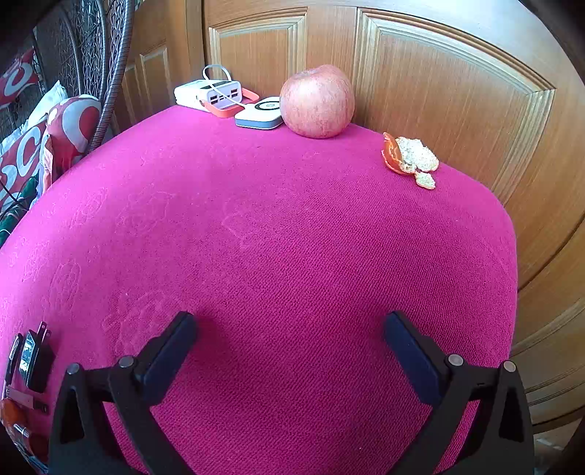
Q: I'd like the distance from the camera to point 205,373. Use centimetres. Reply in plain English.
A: From the viewpoint of this photo, point 205,373 is 9.6 centimetres away.
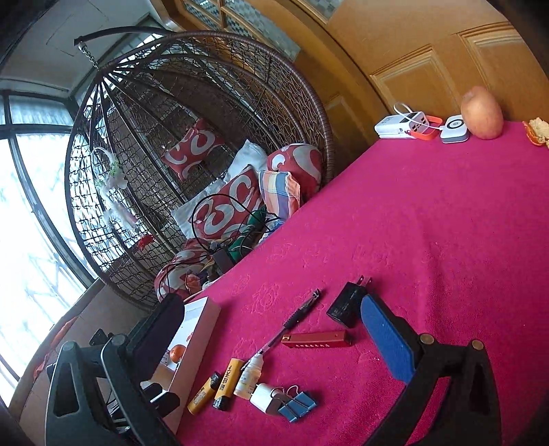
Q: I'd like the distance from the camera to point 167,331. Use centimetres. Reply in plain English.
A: From the viewpoint of this photo, point 167,331 is 8.3 centimetres away.
